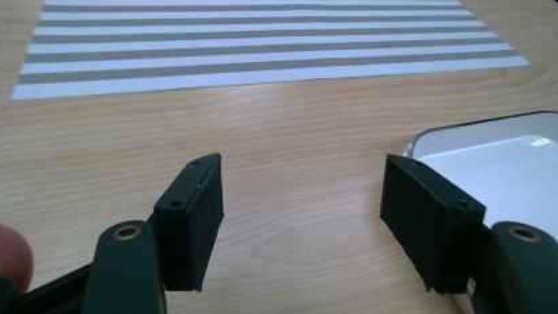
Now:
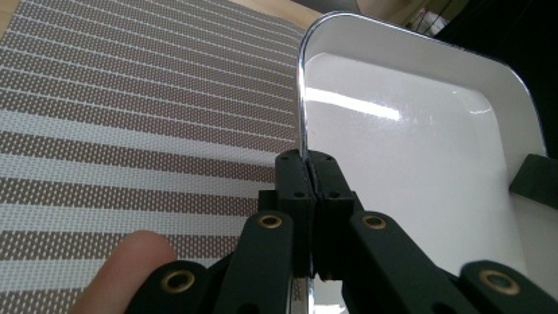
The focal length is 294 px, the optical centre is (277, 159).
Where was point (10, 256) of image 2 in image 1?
[82, 27]
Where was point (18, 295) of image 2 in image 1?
[88, 37]
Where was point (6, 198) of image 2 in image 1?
[75, 11]
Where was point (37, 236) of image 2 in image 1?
[91, 21]
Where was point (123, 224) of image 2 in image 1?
[132, 16]
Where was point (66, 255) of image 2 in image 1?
[106, 26]
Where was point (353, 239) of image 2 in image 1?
on the gripper
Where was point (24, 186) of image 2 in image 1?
[82, 7]
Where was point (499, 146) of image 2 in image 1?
out of view
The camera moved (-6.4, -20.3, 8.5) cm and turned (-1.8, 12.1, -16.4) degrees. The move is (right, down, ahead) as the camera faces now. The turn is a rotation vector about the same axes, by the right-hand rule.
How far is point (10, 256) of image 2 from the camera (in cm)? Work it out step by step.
Match in image 1: (82, 27)
Lens distortion: small
Corrected for the turn = (82, 27) rotated by (1.8, -12.1, 16.4) degrees = (32, -78)
Disparity in y = -78 − 256 = -334 px
Pixels from centre = -78 − 159 = -237 px
Depth = (focal length × move down − pixels from centre × move ahead) / disparity = (294 × (-20.3) − (-237) × 8.5) / (-334) = (-5968.2 − (-2014.5)) / (-334) = -3953.7 / (-334) = 11.8 cm
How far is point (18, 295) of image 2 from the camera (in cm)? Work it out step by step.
Match in image 1: (88, 37)
Lens distortion: small
Corrected for the turn = (88, 37) rotated by (1.8, -12.1, 16.4) degrees = (37, -63)
Disparity in y = -63 − 295 = -358 px
Pixels from centre = -63 − 159 = -222 px
Depth = (focal length × move down − pixels from centre × move ahead) / disparity = (294 × (-20.3) − (-222) × 8.5) / (-358) = (-5968.2 − (-1887)) / (-358) = -4081.2 / (-358) = 11.4 cm
